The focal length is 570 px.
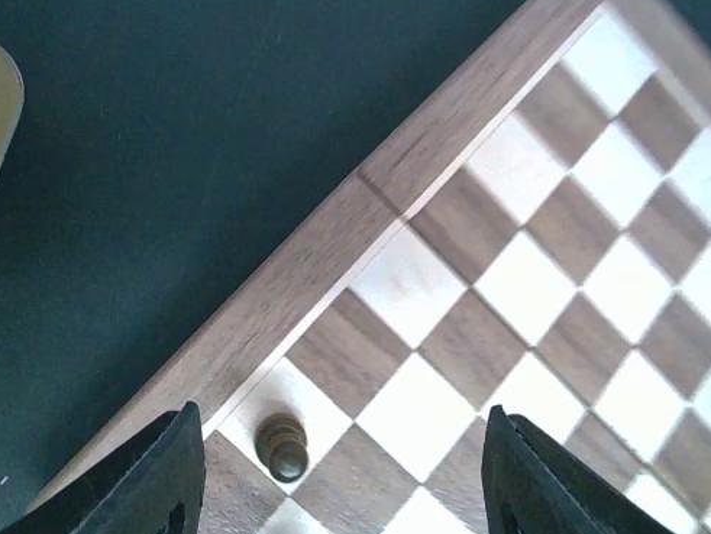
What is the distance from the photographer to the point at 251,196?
0.20 metres

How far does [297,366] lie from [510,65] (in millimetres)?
130

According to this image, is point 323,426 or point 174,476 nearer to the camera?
point 174,476

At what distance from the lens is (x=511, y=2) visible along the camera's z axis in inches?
9.20

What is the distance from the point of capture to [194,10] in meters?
0.20

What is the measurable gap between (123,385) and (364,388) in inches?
3.12

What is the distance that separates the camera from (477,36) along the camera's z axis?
228 millimetres

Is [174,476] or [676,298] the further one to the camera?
[676,298]

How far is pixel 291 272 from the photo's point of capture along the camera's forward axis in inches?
7.02

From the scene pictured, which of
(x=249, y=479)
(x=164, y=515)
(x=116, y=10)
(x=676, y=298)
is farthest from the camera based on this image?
(x=676, y=298)

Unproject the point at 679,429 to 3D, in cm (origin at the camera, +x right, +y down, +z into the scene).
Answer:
(11.8, 5.9, 21.0)

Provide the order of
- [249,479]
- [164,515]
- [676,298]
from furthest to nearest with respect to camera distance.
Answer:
[676,298], [249,479], [164,515]

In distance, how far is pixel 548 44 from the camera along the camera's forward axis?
20.9cm

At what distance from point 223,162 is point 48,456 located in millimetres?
112

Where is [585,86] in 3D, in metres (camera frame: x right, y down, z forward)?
(0.086, -0.068, 0.211)

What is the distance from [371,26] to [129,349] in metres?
0.15

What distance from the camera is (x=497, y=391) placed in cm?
19.3

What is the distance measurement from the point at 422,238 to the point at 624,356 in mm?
87

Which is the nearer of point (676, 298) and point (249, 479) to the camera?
point (249, 479)

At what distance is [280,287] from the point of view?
0.18 m

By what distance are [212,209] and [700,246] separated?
18.4 cm

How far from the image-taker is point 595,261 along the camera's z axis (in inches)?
8.13

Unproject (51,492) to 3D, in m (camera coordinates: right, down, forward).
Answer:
(-0.085, 0.063, 0.158)
